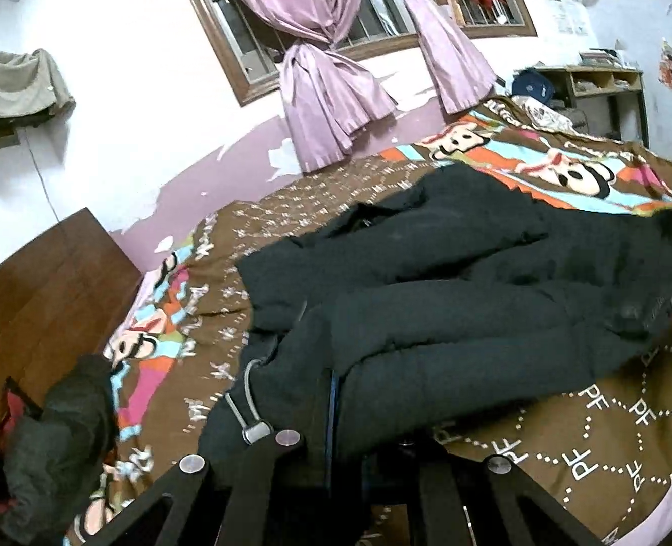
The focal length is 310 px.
**Question:** The spot at x=581, y=450 and the spot at x=471, y=149: which one is nearer to the camera? Use a full sentence.
**Answer:** Of the spot at x=581, y=450 and the spot at x=471, y=149, the lower depth value goes to the spot at x=581, y=450.

**Question:** What's the distance to the spot at x=170, y=410 from the camera position? [metres] A rough figure will do. Use a full sentence.
**Answer:** Looking through the camera, the spot at x=170, y=410 is about 0.34 m away.

**Question:** Straight-line distance, the spot at x=332, y=84 to the spot at x=471, y=149? [metres] A rough figure will do. Use a full sentence.
**Answer:** From the spot at x=332, y=84 to the spot at x=471, y=149 it is 0.61 m.

